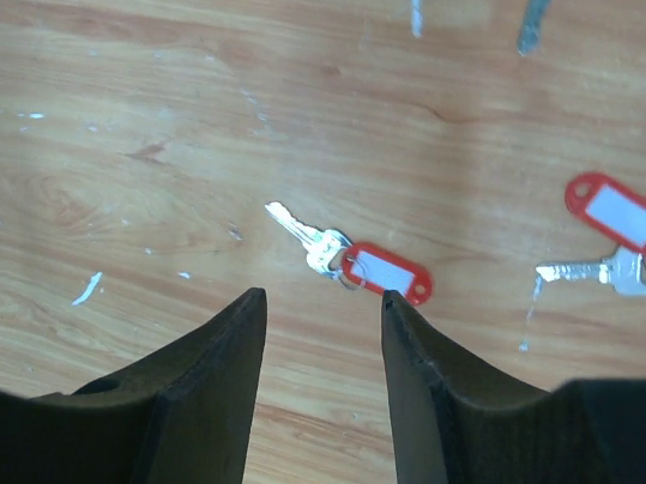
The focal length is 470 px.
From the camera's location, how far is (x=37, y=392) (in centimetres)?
33.2

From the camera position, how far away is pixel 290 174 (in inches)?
9.48

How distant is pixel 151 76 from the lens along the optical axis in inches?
9.77

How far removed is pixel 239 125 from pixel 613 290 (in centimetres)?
20.0

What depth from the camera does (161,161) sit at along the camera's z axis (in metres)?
0.259

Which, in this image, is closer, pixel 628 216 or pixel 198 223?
pixel 628 216

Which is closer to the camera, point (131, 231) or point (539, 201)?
point (539, 201)

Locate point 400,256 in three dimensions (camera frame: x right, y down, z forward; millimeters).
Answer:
(40, 8, 235)

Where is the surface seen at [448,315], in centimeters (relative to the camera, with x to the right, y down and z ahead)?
(6.5, 3.8, 23.7)

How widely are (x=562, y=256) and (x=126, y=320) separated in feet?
0.825

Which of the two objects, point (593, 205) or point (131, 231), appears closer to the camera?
point (593, 205)

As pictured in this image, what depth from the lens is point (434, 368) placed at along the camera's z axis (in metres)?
0.083

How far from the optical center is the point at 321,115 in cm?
22.9

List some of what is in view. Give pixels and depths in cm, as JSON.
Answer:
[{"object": "key", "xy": [324, 250], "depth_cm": 24.6}]

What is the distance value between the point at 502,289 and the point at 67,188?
0.252m

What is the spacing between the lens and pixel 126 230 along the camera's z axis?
10.91 inches

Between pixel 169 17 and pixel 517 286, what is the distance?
0.723ft

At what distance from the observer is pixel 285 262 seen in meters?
0.254
